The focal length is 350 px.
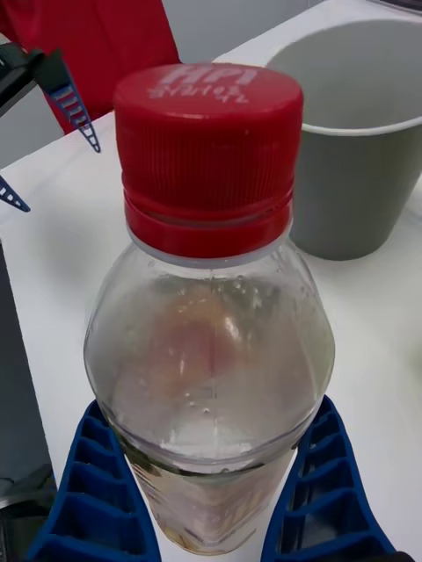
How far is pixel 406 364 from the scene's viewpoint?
398 millimetres

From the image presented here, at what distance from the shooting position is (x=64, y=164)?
749 mm

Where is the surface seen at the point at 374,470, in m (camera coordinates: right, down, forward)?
(0.170, 0.191, 0.348)

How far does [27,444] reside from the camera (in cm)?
116.3

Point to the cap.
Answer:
[208,150]

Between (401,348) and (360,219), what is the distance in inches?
6.35

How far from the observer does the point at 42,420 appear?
0.44 metres

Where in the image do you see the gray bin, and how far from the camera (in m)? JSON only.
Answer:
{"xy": [360, 150], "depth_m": 0.310}

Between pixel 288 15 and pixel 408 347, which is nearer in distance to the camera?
pixel 408 347

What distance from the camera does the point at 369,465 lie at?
13.83 inches

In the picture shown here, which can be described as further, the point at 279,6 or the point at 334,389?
the point at 279,6

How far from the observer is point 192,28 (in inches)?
62.07

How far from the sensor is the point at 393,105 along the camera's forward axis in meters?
0.43

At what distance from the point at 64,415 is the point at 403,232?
528 mm

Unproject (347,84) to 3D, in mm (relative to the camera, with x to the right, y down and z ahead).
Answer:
(183, -260, 445)

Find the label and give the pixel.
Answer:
[211, 500]

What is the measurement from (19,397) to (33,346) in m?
1.01

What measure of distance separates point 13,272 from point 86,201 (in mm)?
187

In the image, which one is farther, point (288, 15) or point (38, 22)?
point (288, 15)

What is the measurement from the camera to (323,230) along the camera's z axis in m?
0.43
